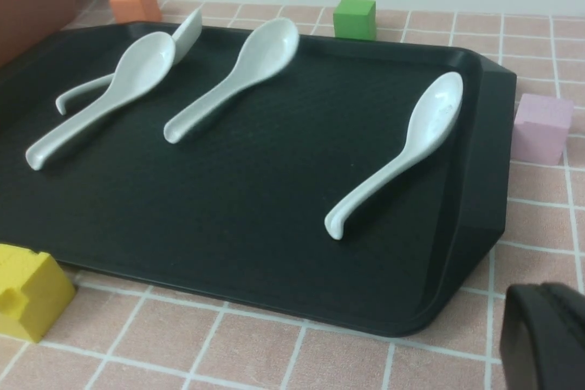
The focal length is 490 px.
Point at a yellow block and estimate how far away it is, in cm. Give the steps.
Location: (18, 290)
Edges: (16, 338), (35, 252)
Span in pixels = sqrt((35 - 16)^2 + (338 - 252)^2) = 88 px
Real span: about 5.0 cm
Distance from the camera = focal length * real span / span in pixels = 490 * 5.0 / 88 = 27.8 cm
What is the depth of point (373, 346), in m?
0.265
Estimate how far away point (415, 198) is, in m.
0.340
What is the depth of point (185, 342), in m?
0.272
